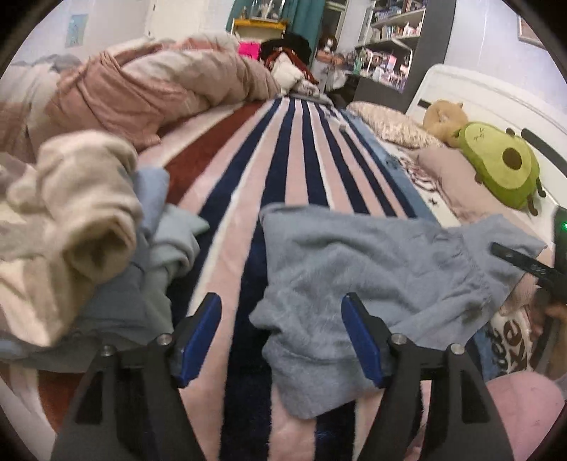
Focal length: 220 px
Tell me the distance from the viewpoint to the pink duvet at (x=142, y=89). Use inches. Round it. Answer in a sentence. The pink duvet at (x=142, y=89) sits about 12 in away.
depth of pixel (x=315, y=301)
Use inches. Round it. Answer in a sentence. Pixel (x=315, y=301) sits about 6 in away.
I want to know how far the striped blanket at (x=284, y=153) is from the camera. Use inches. Round it. Tell me briefly. Around 17 in.
